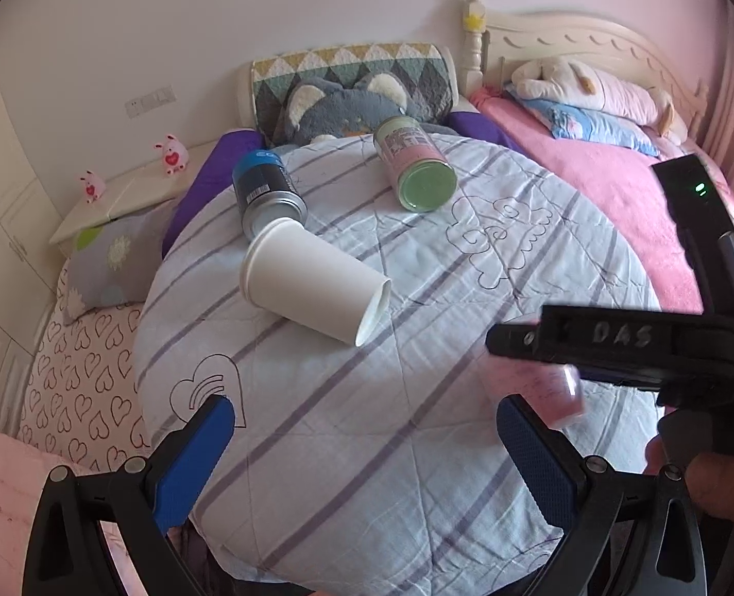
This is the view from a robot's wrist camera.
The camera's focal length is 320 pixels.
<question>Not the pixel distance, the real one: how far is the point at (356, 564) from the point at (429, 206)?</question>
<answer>~31.9 cm</answer>
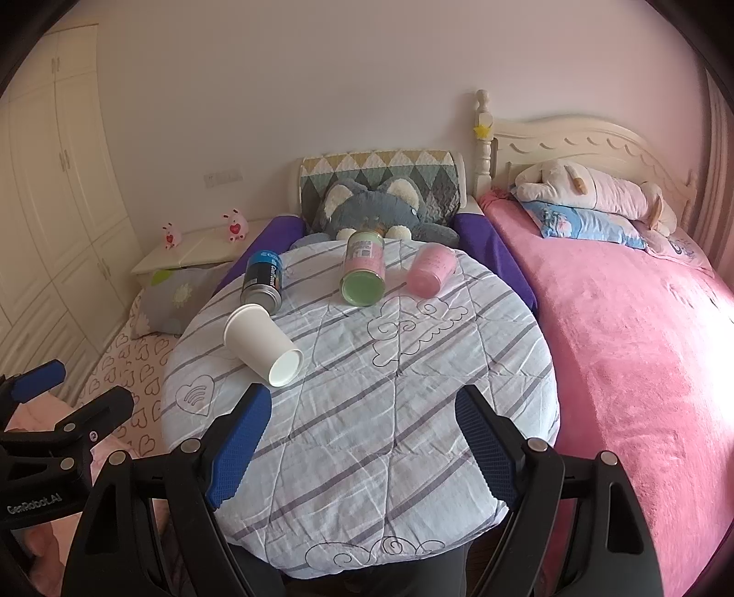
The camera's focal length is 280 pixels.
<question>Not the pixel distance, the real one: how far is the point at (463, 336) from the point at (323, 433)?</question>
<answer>~21.0 cm</answer>
